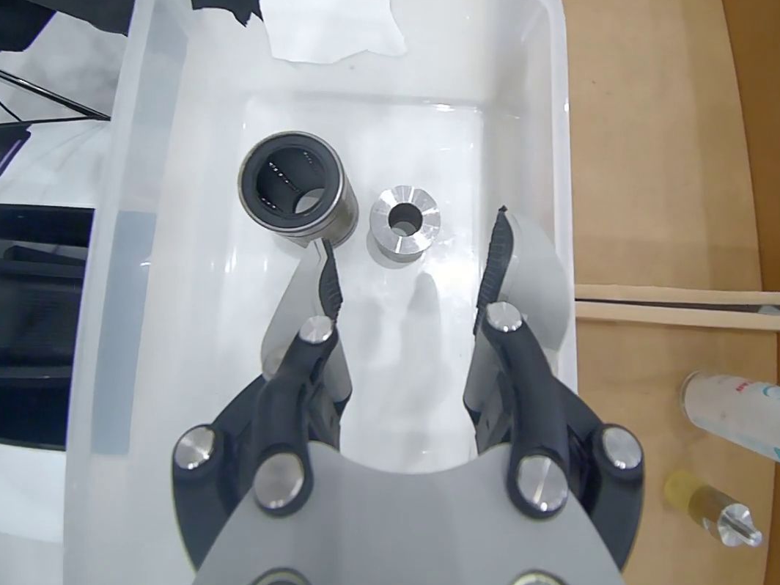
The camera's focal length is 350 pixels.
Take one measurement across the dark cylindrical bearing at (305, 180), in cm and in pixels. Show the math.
Real size ≈ 5.0 cm
Edges: (279, 233), (325, 142)
Apparent size = sqrt((325 - 279)^2 + (233 - 142)^2) = 102 px
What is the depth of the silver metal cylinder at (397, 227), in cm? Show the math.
Real size ≈ 4.0 cm
Edges: (378, 246), (430, 195)
Apparent size = sqrt((430 - 378)^2 + (246 - 195)^2) = 73 px
Depth = focal length * real size / apparent size = 350 * 4.0 / 73 = 19.2 cm
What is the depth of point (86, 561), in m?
0.114
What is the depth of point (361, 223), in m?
0.240
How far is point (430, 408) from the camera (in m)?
0.226
